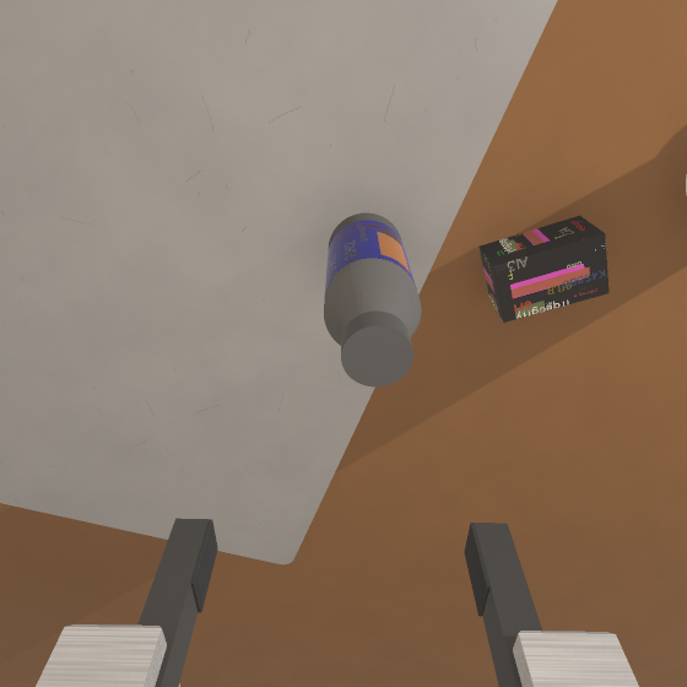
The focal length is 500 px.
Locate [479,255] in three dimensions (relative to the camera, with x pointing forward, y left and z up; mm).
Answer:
(320, -87, 56)

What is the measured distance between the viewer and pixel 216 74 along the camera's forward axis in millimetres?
268

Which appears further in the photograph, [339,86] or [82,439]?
[82,439]

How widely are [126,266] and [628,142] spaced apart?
0.313m

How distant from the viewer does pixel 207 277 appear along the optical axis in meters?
0.328

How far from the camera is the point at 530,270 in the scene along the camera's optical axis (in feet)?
0.942

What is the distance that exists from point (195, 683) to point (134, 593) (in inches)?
7.10

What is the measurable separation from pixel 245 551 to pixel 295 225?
1.041ft

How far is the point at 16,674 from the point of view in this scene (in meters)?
0.580

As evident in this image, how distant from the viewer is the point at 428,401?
1.246ft

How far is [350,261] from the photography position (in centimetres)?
24.3

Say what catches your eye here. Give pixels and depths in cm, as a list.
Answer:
- bottle (371, 299): 21.8 cm
- box (546, 268): 28.6 cm

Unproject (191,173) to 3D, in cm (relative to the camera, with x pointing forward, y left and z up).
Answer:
(29.4, 8.9, 10.0)

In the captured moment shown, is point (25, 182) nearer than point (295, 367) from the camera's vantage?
Yes

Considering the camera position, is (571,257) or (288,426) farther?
(288,426)

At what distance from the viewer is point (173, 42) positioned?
0.261 m

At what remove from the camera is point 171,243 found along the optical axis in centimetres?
31.6

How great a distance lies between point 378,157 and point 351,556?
1.178 feet
